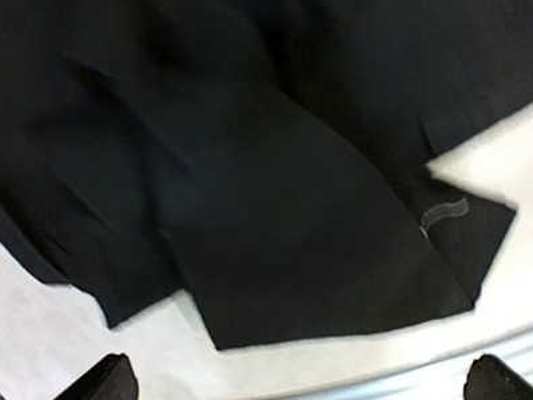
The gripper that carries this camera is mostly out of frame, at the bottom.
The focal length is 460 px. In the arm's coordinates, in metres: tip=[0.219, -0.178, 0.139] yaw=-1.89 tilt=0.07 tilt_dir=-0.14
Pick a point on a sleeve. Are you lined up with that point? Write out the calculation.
Sleeve: at (277, 238)
Going straight down, the gripper lands at: (303, 179)
Error right in the picture ≈ -0.012 m
Error up in the picture ≈ -0.033 m
Picture right, in the arm's axes = (cos(yaw), sin(yaw)) = (cos(-1.89), sin(-1.89)) = (-0.314, -0.949)
Picture up, in the arm's axes = (-sin(yaw), cos(yaw)) = (0.949, -0.314)
Move = error right · picture right + error up · picture up = -0.012 · (-0.314, -0.949) + (-0.033) · (0.949, -0.314) = (-0.028, 0.022) m
New position = tip + move = (0.219, -0.178) + (-0.028, 0.022) = (0.191, -0.156) m
Length of the move = √((-0.028)² + 0.022²) = 0.036 m
Lined up (within 0.02 m)? 0.036 ≥ 0.02, so no
